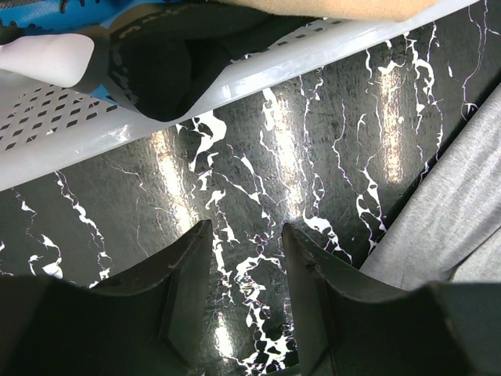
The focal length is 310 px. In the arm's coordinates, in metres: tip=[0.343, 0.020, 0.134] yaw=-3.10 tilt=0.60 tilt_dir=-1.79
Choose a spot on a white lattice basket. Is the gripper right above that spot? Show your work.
White lattice basket: at (55, 127)
Where the gripper would land: (224, 172)
Gap right in the picture ≈ -0.091 m
Gap up in the picture ≈ 0.048 m
Picture right, in the arm's axes = (cos(yaw), sin(yaw)) = (cos(-3.10), sin(-3.10)) = (-0.999, -0.042)
Picture up, in the arm's axes = (-sin(yaw), cos(yaw)) = (0.042, -0.999)
Move = gap right × picture right + gap up × picture up = -0.091 × (-0.999, -0.042) + 0.048 × (0.042, -0.999) = (0.093, -0.044) m
Target = tip + move = (0.343, 0.020) + (0.093, -0.044) = (0.436, -0.024) m
Distance to move = √(0.093² + (-0.044)²) = 0.103 m
Lined up (within 0.02 m)? 0.103 ≥ 0.02, so no
